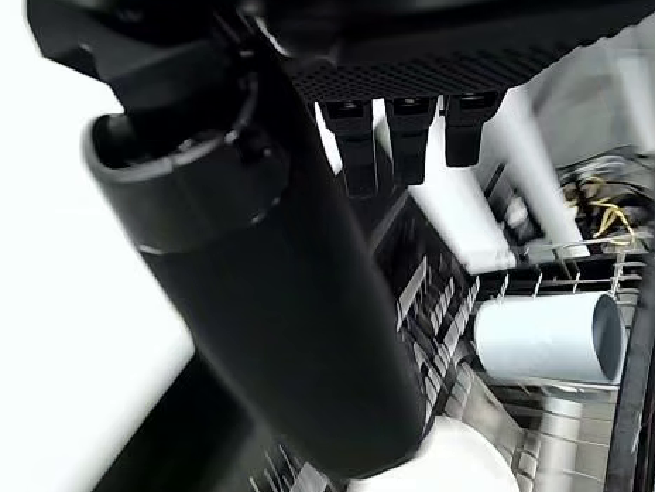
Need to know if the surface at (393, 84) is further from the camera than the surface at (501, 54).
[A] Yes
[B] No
A

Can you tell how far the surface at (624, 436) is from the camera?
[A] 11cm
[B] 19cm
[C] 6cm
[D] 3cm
B

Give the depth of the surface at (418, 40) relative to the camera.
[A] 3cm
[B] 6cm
B

